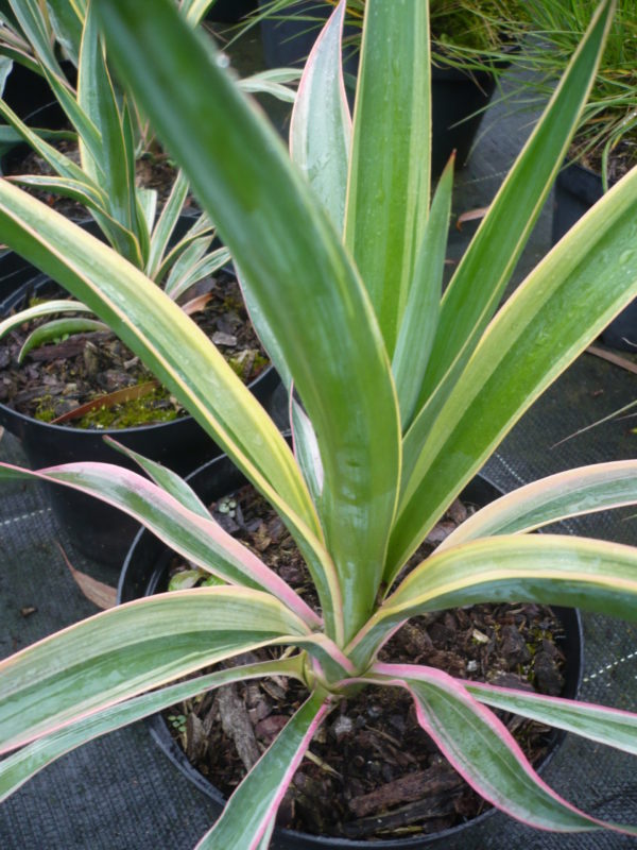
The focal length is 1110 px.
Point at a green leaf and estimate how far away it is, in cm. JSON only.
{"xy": [422, 305], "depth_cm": 43.0}
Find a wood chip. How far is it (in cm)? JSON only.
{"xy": [406, 791], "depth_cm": 54.8}
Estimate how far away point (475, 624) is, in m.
0.615
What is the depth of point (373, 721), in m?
0.574
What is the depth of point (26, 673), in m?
0.433
